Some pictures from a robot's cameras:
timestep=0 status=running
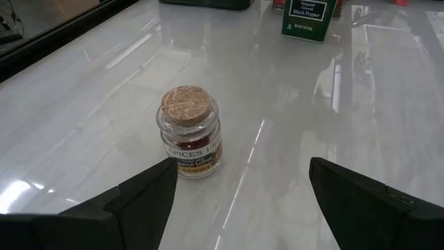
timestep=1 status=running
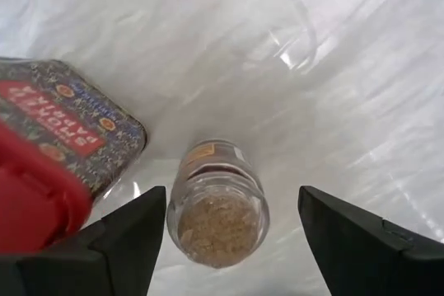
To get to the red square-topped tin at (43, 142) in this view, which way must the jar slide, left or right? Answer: left
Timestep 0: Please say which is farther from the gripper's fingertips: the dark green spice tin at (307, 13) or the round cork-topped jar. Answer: dark green spice tin
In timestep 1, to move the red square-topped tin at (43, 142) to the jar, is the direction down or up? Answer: down
